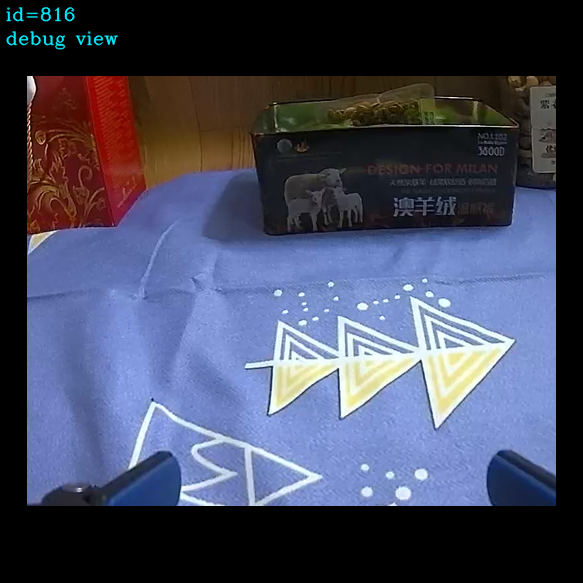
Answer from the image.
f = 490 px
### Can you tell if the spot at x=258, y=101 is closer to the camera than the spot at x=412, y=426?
no

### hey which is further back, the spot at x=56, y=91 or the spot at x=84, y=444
the spot at x=56, y=91

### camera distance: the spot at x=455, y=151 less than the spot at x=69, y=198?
yes

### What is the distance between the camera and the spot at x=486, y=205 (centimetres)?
36.1 cm

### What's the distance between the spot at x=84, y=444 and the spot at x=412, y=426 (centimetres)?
16.7 cm

